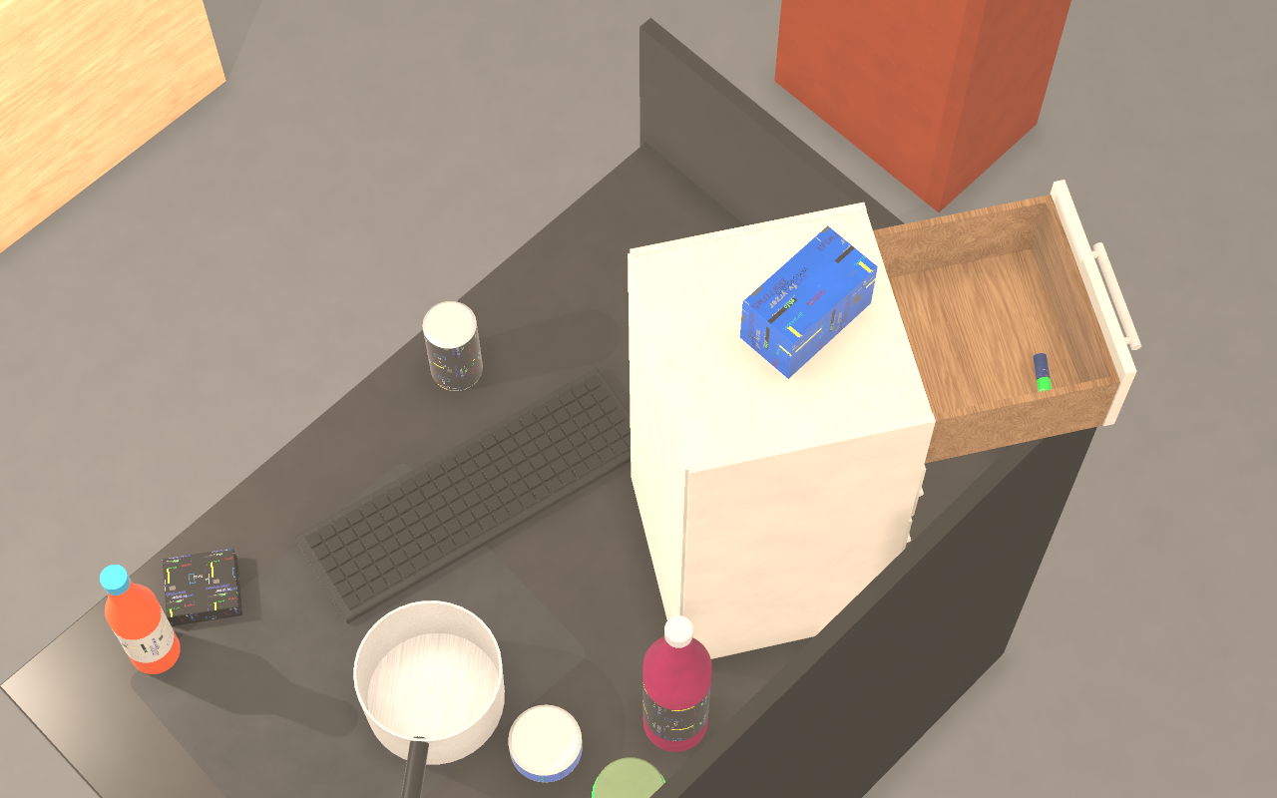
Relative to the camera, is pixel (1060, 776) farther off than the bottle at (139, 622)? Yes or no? Yes.
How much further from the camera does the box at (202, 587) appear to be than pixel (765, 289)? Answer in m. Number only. 0.49
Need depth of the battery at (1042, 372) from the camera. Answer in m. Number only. 2.32
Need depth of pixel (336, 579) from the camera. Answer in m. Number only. 2.66
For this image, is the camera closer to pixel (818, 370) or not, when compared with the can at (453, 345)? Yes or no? Yes.
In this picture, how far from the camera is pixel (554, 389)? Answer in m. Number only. 2.79
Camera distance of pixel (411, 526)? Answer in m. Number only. 2.69
